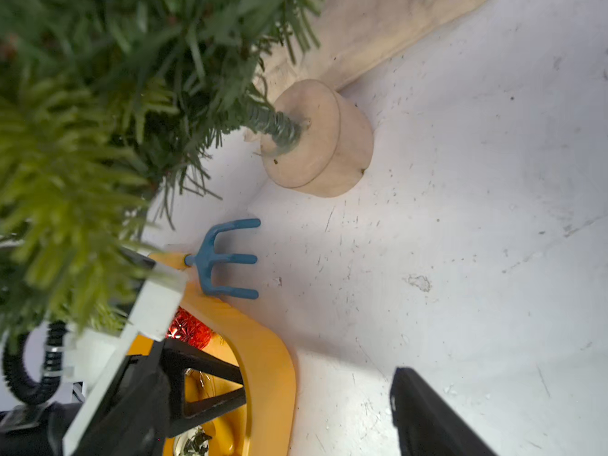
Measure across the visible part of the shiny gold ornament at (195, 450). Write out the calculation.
Real span ≈ 3.5 cm
Opposite edges: (173, 447), (208, 453)
Apparent span = √((208 − 173)² + (453 − 447)²) = 36 px
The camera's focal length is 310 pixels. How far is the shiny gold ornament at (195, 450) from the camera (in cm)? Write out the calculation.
Distance from the camera = focal length × real span / apparent span = 310 × 3.5 / 36 = 30.1 cm
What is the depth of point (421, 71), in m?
0.22
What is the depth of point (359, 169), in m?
0.24
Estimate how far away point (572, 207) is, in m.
0.16
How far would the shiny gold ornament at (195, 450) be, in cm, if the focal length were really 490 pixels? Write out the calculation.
Distance from the camera = focal length × real span / apparent span = 490 × 3.5 / 36 = 47.6 cm
